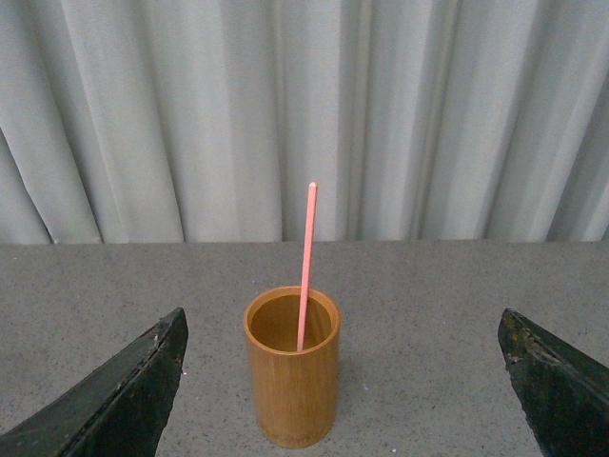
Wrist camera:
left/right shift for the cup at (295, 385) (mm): left: 16
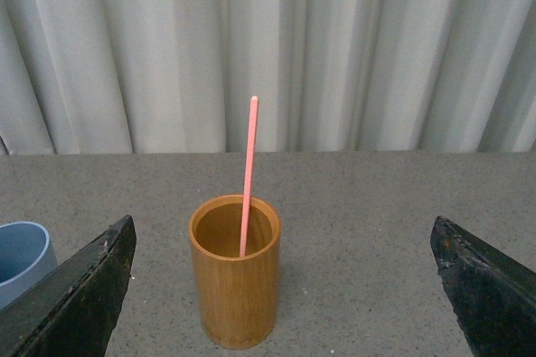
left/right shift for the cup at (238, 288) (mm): left: 16
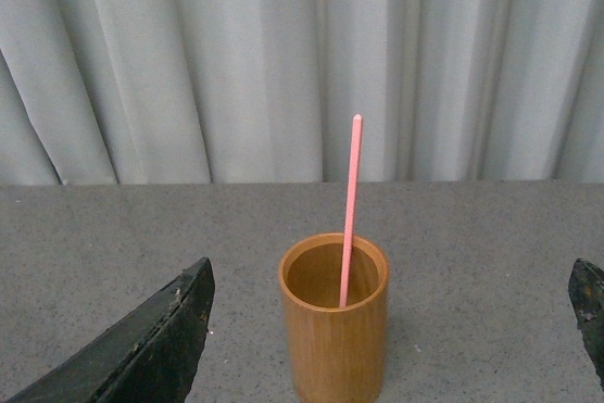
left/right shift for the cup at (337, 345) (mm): left: 16
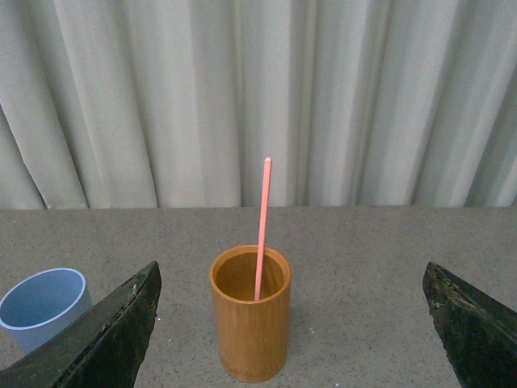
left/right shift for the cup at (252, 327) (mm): left: 14
